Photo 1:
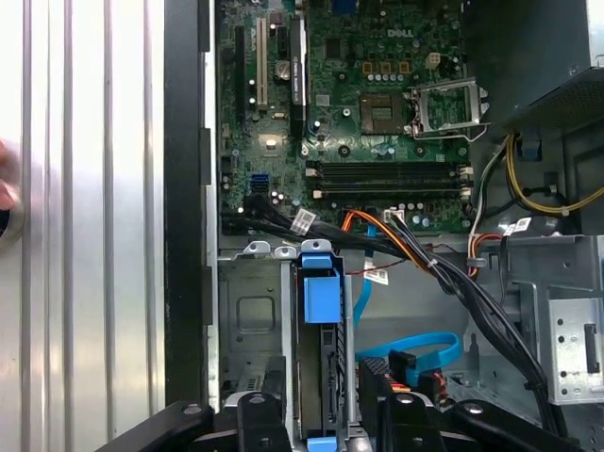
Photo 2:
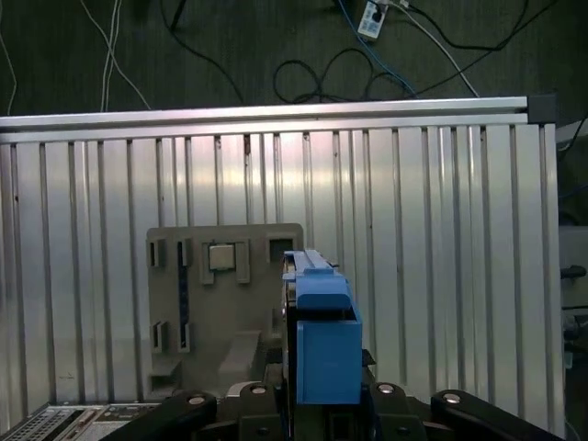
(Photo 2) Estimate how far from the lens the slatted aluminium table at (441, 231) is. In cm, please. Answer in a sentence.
That's 49.2 centimeters.

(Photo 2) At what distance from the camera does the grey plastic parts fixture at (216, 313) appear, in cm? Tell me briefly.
Looks like 48.4 centimeters.

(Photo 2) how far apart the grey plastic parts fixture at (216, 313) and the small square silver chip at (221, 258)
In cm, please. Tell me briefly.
Close to 7.5 centimeters.

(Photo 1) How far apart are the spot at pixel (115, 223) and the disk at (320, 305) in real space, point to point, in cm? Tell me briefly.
Just about 25.3 centimeters.

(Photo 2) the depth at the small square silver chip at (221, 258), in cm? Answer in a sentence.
The small square silver chip at (221, 258) sits about 47.5 centimeters away.

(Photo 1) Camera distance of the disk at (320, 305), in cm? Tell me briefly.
About 21.5 centimeters.

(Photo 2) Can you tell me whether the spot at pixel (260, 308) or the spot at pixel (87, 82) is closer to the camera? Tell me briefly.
the spot at pixel (260, 308)

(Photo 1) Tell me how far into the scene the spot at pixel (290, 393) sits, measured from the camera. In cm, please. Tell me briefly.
21.4 centimeters.

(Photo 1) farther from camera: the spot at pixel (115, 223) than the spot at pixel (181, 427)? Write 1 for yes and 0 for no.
1

